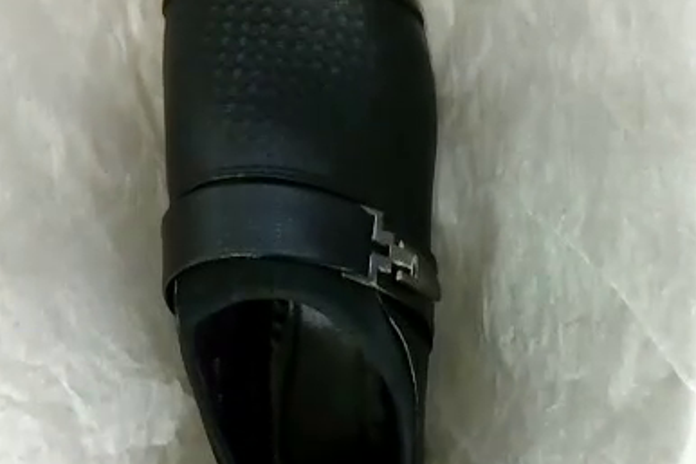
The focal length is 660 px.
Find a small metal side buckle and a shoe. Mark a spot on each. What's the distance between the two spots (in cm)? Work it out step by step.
Small metal side buckle: pixel (393, 260), depth ≈ 19.2 cm
Shoe: pixel (302, 291), depth ≈ 17.7 cm
Difference across the image ≈ 2.7 cm
Depth difference = 19.2 - 17.7 = 1.5 cm
Straight-line distance = √(difference across the image² + depth difference²) = √(2.7² + 1.5²) = 3.1 cm
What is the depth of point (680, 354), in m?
0.15
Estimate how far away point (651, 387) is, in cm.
16.2
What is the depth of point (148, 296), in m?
0.21
